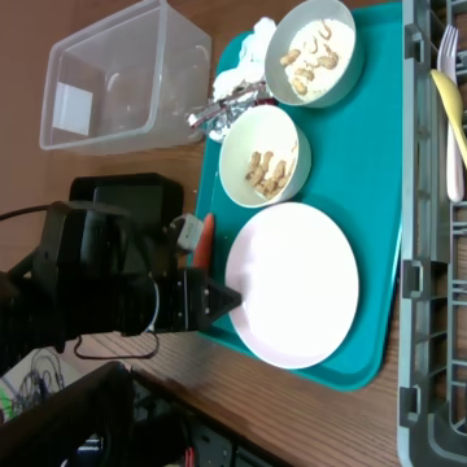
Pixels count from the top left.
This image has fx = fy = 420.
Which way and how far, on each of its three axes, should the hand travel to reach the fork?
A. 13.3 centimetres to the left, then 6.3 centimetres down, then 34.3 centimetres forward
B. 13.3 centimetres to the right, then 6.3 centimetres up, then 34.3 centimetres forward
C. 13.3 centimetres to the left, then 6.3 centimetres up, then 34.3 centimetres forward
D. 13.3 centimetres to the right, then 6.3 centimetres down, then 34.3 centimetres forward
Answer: B
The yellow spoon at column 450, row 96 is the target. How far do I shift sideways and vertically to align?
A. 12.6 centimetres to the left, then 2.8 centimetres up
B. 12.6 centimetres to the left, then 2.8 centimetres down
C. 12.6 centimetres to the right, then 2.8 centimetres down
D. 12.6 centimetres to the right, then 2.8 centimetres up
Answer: D
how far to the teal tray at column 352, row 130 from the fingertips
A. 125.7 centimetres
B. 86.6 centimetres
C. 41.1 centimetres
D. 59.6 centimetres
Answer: C
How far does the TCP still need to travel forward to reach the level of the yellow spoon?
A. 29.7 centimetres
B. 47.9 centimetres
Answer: A
